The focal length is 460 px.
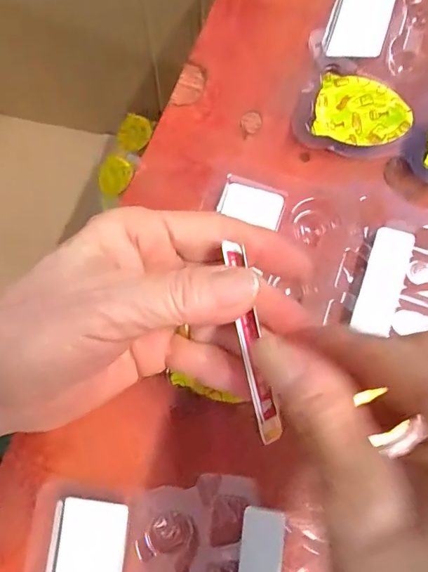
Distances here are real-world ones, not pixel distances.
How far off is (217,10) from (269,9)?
35 millimetres

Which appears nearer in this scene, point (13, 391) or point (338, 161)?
point (13, 391)

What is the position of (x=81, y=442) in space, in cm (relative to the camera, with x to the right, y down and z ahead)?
(-6.6, 7.8, 22.9)

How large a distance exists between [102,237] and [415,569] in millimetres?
132

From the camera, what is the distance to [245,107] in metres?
0.267

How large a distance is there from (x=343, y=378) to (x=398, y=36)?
22.6cm

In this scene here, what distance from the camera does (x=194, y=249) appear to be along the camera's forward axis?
175 millimetres

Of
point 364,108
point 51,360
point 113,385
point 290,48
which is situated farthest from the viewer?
point 290,48

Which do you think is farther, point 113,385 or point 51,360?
point 113,385

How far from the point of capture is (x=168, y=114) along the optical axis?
26.6cm

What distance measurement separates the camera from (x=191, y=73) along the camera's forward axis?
0.895 feet

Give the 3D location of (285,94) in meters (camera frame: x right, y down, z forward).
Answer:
(0.042, -0.112, 0.268)

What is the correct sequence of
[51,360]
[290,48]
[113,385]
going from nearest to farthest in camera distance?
[51,360]
[113,385]
[290,48]

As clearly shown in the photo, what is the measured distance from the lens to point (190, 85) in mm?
271

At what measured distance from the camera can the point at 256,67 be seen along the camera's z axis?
0.891 feet

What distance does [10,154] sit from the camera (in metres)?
0.762

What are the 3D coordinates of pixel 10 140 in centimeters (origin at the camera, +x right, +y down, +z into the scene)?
(-33.3, -23.7, 74.5)

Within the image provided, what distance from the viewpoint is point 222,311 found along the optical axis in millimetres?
156

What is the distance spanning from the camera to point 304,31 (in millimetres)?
278

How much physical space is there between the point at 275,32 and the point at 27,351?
0.792 feet

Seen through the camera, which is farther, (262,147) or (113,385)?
(262,147)

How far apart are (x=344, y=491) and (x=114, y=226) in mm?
114

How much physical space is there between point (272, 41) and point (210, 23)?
3.9 cm
